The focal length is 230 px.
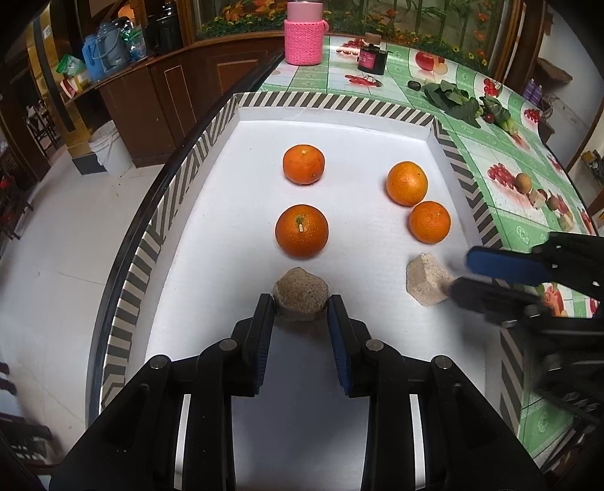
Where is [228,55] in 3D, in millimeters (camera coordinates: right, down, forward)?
(-367, -996, 868)

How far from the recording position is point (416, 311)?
12.9 cm

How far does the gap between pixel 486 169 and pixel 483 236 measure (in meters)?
0.161

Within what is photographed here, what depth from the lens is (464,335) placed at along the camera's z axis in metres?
0.119

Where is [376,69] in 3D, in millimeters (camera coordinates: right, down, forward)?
(155, -357, 349)

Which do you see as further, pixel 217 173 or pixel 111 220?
pixel 111 220

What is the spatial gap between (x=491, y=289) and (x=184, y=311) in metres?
0.169

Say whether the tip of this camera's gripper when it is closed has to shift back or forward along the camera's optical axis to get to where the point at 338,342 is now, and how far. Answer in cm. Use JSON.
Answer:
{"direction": "back", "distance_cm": 4.3}

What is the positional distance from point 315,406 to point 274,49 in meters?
1.311

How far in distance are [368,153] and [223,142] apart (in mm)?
141

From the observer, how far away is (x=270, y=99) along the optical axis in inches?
8.24

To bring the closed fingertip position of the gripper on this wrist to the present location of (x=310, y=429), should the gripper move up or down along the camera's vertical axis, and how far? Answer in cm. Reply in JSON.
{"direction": "down", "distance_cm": 6.2}

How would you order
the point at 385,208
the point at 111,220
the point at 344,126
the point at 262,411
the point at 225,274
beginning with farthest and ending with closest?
the point at 111,220
the point at 344,126
the point at 385,208
the point at 225,274
the point at 262,411

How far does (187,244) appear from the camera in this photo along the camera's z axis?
0.150 m

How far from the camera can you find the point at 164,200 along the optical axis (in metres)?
0.125

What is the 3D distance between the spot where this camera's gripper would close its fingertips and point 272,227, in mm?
58

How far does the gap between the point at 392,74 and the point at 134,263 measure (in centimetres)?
55.8

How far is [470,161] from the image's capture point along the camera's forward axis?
0.219m

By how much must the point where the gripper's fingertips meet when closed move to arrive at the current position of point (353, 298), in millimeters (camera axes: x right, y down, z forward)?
(32, -4, 3)

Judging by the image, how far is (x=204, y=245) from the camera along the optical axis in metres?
0.150

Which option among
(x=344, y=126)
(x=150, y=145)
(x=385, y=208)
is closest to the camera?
(x=385, y=208)

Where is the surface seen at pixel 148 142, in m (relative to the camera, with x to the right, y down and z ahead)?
(-0.965, -0.670, 1.151)

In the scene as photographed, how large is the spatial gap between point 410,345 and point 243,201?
0.151 m

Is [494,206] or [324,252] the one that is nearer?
[324,252]

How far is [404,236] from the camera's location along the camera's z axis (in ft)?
0.514

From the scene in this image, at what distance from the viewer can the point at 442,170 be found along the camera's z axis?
192 millimetres
